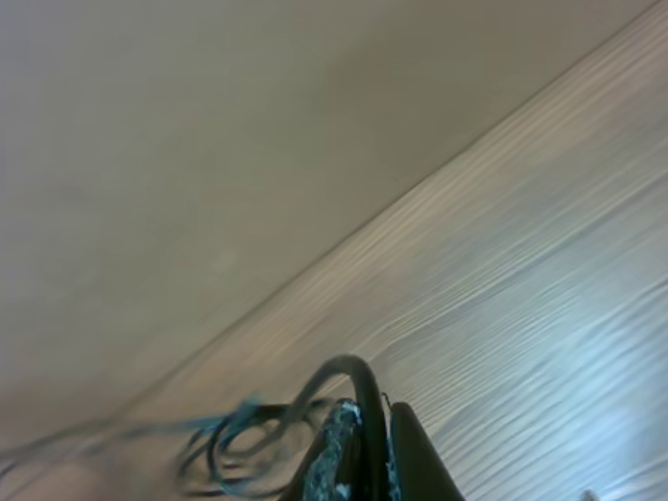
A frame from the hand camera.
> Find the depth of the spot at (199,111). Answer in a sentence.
The distance from the camera to the spot at (199,111) is 41.9 centimeters.
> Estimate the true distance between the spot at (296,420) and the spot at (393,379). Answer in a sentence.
The distance of the spot at (296,420) from the spot at (393,379) is about 13.8 centimeters.
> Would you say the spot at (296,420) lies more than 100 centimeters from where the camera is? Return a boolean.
false
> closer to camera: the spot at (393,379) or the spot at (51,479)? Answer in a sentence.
The spot at (393,379) and the spot at (51,479) differ in depth, and the closer of them is the spot at (393,379).
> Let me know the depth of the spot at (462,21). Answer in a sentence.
In camera coordinates, the spot at (462,21) has a depth of 43.7 centimeters.
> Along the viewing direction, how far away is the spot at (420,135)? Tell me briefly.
The scene depth at the spot at (420,135) is 53.5 centimeters.
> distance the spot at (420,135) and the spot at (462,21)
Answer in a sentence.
Taking depth into account, the spot at (420,135) and the spot at (462,21) are 13.1 centimeters apart.
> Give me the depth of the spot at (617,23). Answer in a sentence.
From where the picture was taken, the spot at (617,23) is about 50.5 centimeters away.
